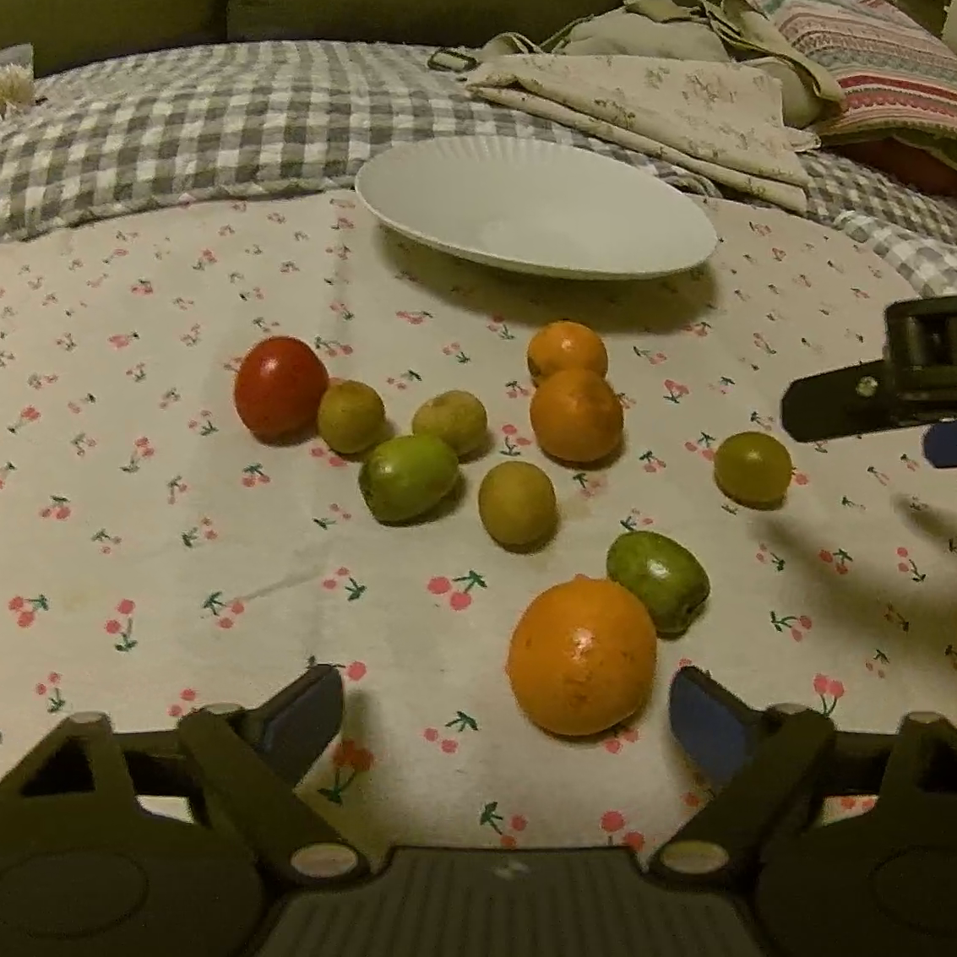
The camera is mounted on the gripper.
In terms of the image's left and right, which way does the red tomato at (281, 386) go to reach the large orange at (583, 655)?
right
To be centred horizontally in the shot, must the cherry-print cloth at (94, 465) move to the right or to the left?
right
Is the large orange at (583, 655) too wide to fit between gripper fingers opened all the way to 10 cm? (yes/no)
no
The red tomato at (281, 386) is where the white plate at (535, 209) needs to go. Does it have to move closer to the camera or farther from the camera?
closer
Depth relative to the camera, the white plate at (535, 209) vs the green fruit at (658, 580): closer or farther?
farther
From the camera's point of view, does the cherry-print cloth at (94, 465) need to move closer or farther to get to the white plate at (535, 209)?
farther
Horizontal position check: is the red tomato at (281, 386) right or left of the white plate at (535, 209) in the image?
left
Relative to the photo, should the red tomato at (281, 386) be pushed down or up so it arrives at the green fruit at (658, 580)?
down
